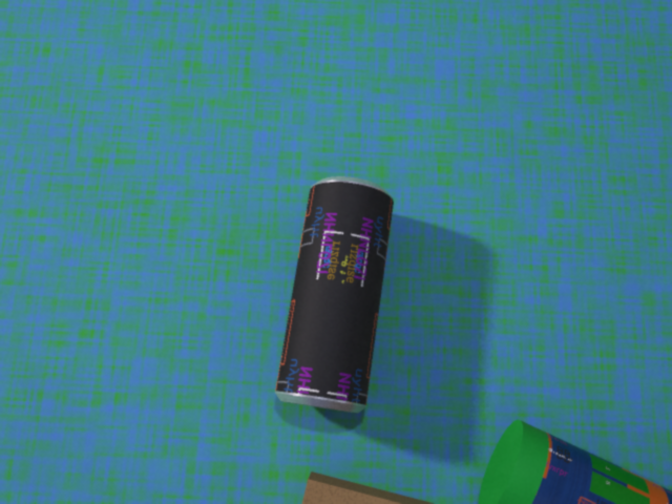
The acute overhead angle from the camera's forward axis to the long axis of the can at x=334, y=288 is 9 deg.
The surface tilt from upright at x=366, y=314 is 42 deg.
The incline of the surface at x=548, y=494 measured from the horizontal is 6 deg.
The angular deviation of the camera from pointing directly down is 14 deg.
